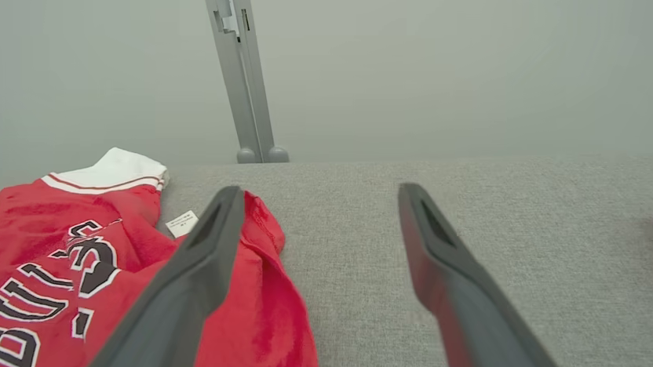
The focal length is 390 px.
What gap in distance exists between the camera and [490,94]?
0.670 metres

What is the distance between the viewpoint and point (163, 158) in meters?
0.812

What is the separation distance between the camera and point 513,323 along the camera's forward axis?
7.1 cm

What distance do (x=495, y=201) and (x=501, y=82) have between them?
0.384m

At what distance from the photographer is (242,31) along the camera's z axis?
0.654 m

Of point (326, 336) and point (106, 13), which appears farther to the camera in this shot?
point (106, 13)

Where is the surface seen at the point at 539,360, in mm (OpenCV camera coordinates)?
(34, 29, 65)

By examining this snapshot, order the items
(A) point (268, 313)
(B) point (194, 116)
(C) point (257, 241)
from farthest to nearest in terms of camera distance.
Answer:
1. (B) point (194, 116)
2. (C) point (257, 241)
3. (A) point (268, 313)

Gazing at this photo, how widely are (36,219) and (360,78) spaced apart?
1.702ft

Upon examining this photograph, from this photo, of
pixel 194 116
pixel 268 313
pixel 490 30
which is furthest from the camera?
pixel 194 116

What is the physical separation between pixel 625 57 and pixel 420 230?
72.1 cm

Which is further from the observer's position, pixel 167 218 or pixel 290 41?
pixel 290 41

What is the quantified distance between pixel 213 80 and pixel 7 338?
1.809 feet

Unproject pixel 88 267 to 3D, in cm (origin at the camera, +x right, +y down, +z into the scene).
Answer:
(-14.8, 5.3, 23.3)

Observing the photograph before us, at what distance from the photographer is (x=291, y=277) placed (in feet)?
0.937

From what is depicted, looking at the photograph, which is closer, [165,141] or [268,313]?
[268,313]

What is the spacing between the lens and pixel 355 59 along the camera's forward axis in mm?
662

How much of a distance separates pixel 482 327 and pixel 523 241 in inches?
10.33

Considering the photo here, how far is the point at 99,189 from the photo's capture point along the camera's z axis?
404 mm

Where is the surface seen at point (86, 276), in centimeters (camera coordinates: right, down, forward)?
(-14.7, 5.7, 23.0)

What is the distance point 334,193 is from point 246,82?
16.10 inches

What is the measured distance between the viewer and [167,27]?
0.663m

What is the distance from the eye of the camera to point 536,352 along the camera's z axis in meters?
0.066
